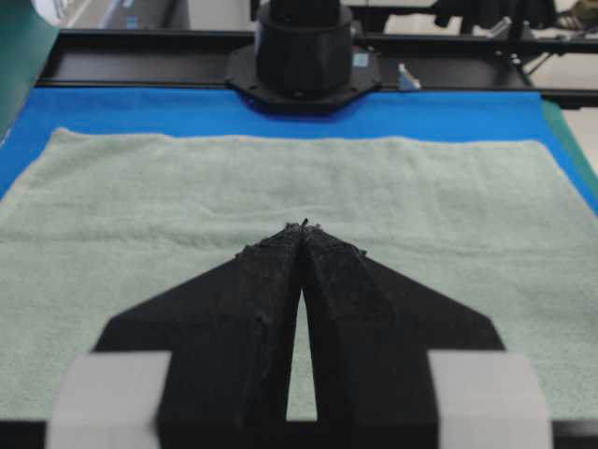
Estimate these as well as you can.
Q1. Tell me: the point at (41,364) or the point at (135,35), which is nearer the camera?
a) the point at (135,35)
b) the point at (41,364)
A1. b) the point at (41,364)

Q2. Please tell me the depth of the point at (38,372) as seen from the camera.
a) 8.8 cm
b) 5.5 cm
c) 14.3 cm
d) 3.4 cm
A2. a) 8.8 cm

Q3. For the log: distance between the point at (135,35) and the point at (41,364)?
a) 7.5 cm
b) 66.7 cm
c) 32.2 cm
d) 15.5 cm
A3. b) 66.7 cm

